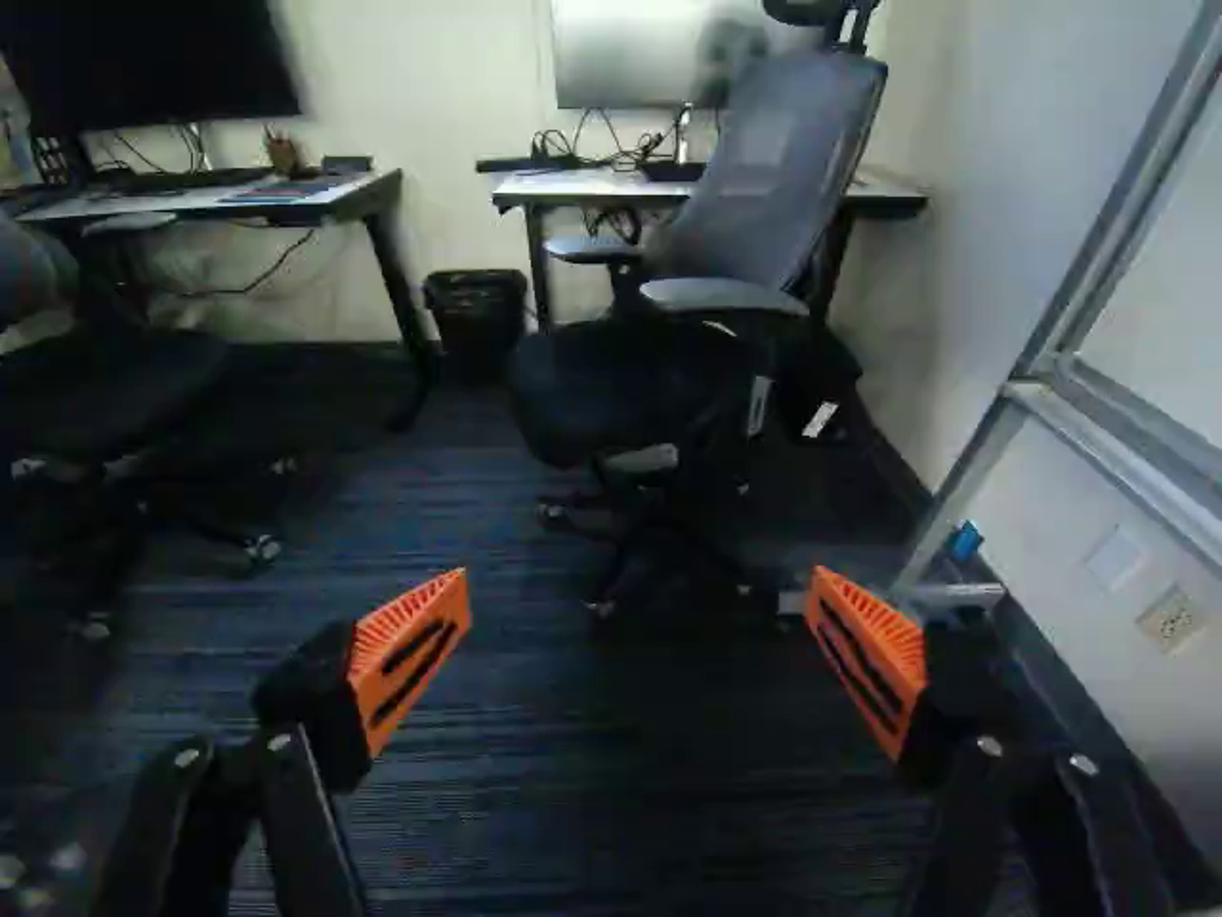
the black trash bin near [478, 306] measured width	0.3 m
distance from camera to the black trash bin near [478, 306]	1.7 m
